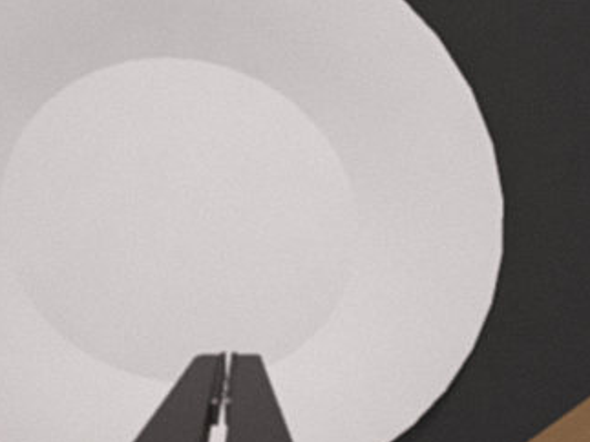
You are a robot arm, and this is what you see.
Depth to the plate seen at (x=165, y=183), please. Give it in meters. 0.242 meters
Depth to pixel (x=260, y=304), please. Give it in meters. 0.265 meters
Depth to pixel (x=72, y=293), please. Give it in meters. 0.265 meters
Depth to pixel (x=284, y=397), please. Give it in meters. 0.280 meters
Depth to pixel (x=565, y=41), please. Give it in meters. 0.219 meters
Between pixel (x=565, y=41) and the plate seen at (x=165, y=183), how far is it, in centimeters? 16.8 centimeters
